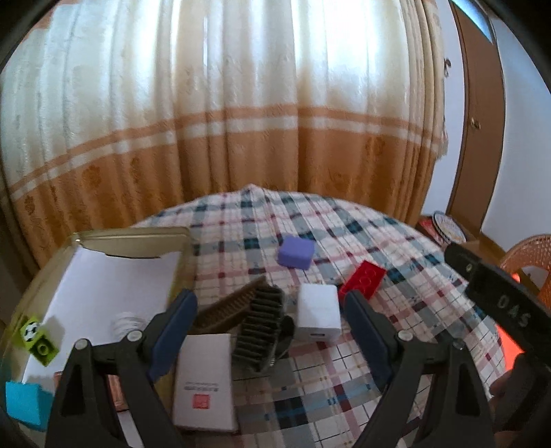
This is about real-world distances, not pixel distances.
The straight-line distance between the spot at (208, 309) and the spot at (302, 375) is 4.0 in.
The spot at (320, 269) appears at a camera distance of 9.7 in.
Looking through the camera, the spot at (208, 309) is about 7.1 in away.
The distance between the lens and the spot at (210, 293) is 8.5 in.
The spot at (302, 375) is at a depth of 5.5 in.
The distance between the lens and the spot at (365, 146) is 25.1 in.
